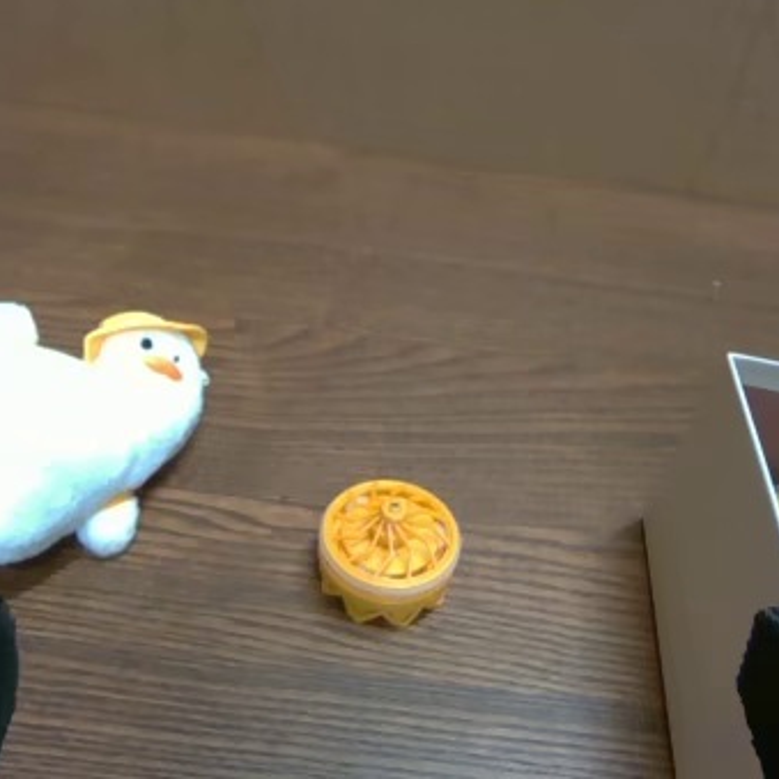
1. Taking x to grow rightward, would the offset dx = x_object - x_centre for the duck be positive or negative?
negative
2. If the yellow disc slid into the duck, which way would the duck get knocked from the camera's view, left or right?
left
